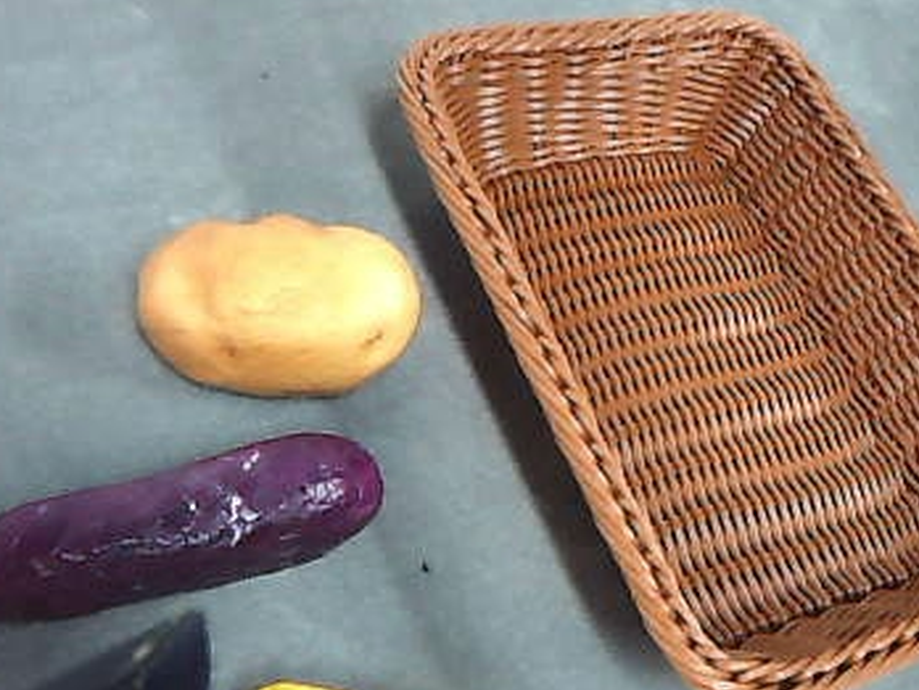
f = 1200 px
How far away along the pointing direction is the basket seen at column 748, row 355 from the gripper fingertips? (in millimeters) A rough figure will do. -> Around 371 mm forward.
Does the direction the gripper faces take it within 40 mm of the basket? -> no
